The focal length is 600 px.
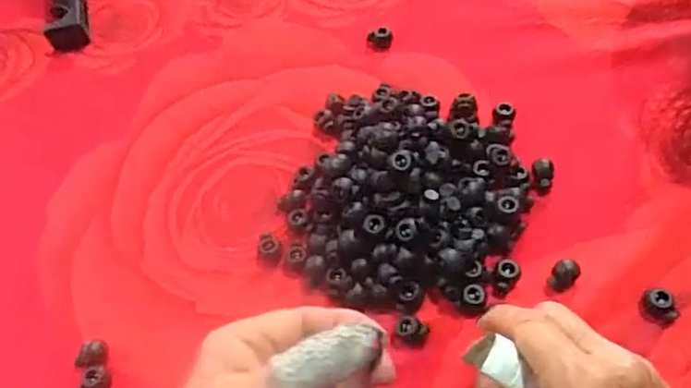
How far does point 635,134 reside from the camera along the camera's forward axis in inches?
15.68

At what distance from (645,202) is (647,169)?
1.03 inches

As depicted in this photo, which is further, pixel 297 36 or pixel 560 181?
pixel 297 36

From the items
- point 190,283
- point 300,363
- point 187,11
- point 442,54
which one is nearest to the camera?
point 300,363

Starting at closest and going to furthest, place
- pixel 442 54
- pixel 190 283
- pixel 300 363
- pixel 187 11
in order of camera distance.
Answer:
pixel 300 363, pixel 190 283, pixel 442 54, pixel 187 11

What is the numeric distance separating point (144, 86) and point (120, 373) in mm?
221

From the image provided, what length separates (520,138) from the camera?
1.321 feet

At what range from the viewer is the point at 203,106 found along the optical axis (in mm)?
448

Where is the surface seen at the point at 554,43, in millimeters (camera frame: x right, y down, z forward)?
(153, -110, 441)

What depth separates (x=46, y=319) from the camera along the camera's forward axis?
0.363 m

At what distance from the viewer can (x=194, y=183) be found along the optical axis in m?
0.408

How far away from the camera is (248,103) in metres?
0.446

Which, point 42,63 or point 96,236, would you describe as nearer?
point 96,236

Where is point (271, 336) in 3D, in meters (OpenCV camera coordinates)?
(-0.035, 0.067, 0.283)

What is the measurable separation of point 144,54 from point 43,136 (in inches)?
3.86

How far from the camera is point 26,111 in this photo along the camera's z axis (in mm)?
454

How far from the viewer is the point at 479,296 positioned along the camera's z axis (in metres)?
0.337

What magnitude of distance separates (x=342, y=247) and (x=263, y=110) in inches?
5.46

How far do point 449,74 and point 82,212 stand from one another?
0.272m

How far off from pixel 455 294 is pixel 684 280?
0.428 ft

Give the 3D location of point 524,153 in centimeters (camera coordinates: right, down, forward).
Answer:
(11.8, -2.6, 39.7)

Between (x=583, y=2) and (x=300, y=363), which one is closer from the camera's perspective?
(x=300, y=363)

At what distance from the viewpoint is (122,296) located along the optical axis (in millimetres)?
368
